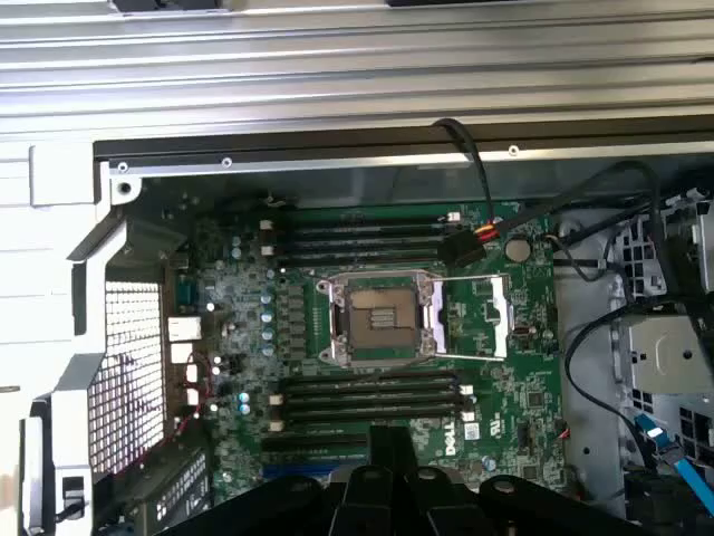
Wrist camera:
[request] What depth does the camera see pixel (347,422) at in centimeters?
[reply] approx. 35.4 centimeters
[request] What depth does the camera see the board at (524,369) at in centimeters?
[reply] approx. 35.8 centimeters
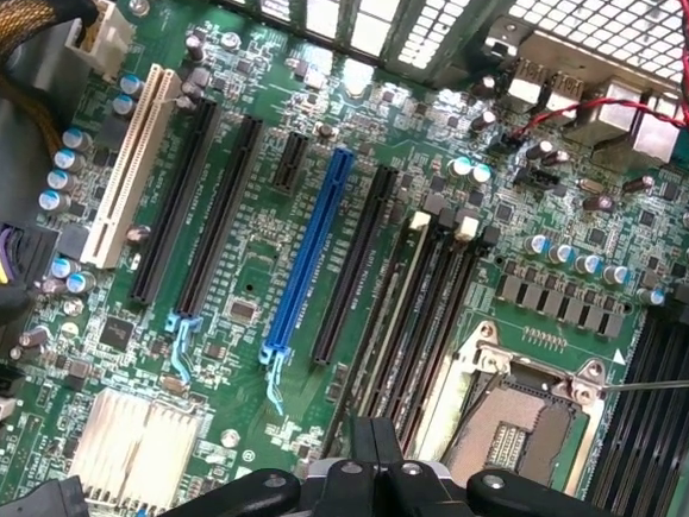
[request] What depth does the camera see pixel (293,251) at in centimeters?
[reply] approx. 20.9 centimeters
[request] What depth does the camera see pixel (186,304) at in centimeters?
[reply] approx. 19.7 centimeters
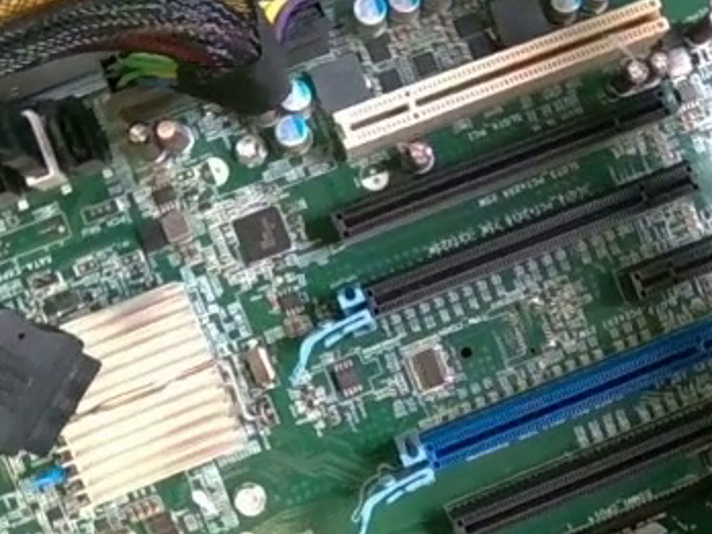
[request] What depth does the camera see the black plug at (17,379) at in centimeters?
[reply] approx. 14.5 centimeters
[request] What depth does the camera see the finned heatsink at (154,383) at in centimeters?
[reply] approx. 20.1 centimeters
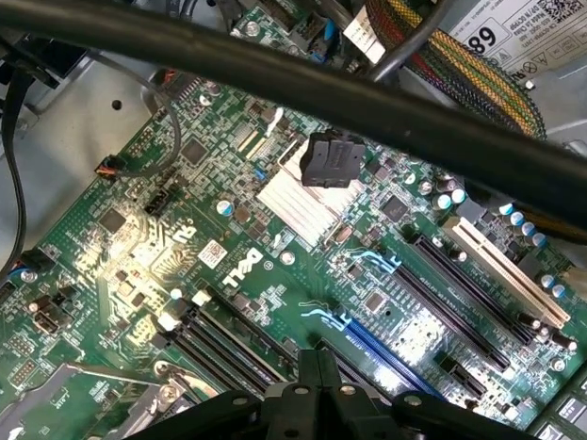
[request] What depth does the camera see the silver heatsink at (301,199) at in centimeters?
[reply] approx. 20.5 centimeters
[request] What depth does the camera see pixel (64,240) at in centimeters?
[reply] approx. 20.3 centimeters
